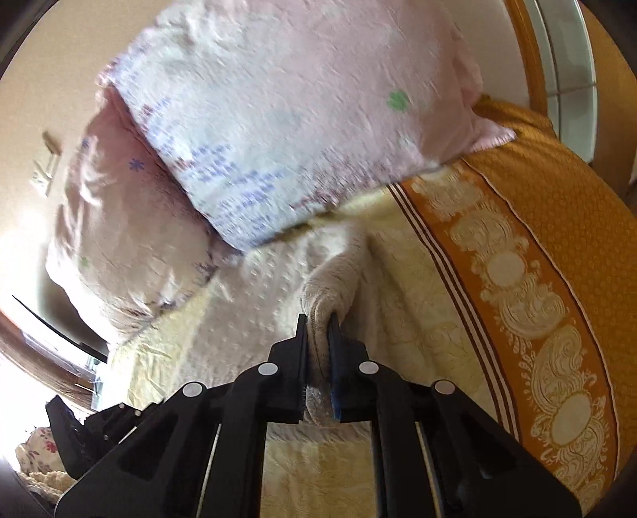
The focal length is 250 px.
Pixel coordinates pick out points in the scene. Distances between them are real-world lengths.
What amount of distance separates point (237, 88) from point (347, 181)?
157mm

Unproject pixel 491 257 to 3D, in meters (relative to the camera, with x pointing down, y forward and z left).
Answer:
(-0.001, 0.182, -0.156)

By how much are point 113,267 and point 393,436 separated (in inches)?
17.50

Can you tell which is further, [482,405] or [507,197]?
[507,197]

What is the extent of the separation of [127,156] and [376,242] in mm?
363

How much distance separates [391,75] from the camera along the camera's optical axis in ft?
0.568

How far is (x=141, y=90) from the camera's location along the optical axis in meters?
0.191

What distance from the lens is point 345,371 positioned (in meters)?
0.082

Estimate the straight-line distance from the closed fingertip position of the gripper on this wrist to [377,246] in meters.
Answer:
0.141

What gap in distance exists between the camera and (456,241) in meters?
0.211

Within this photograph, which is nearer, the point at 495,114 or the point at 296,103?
the point at 296,103

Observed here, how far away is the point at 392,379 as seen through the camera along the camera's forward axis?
7.4 cm

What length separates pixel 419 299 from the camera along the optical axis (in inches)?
7.80

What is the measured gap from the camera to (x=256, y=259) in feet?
1.047

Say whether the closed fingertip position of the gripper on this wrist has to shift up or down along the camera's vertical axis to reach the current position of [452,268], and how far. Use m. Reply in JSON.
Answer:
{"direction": "up", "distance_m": 0.028}

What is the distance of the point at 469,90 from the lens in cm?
22.0

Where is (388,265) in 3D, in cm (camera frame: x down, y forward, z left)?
(0.7, 23.1, -6.8)

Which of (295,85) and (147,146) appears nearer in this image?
(295,85)

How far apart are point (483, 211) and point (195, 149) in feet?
1.054

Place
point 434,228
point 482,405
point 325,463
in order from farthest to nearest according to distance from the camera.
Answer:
point 434,228 > point 325,463 > point 482,405

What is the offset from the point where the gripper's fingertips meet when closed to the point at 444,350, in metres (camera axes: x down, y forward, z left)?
(0.034, 0.034, -0.097)

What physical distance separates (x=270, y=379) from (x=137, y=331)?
0.564 meters

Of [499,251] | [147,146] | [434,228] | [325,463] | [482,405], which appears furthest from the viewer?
[147,146]

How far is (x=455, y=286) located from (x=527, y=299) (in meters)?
0.069

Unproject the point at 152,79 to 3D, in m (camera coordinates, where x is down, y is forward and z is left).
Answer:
(-0.210, 0.179, 0.194)

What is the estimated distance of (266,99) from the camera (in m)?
0.192

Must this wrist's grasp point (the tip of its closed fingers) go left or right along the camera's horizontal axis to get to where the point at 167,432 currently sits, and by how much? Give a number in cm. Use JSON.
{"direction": "left", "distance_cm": 4.8}
